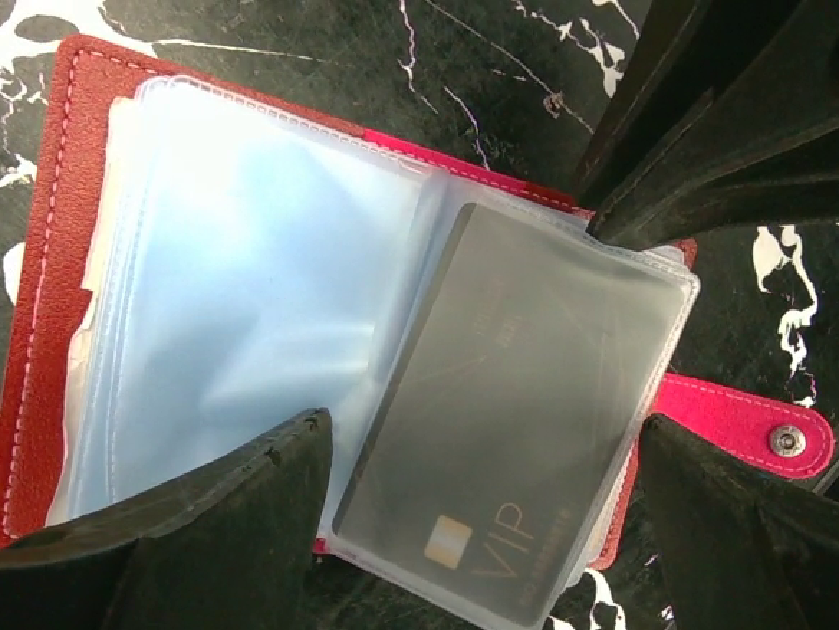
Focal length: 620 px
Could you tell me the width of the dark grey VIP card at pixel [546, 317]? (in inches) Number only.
2.1

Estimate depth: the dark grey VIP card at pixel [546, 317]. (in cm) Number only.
14.2

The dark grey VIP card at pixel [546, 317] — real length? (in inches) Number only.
3.4

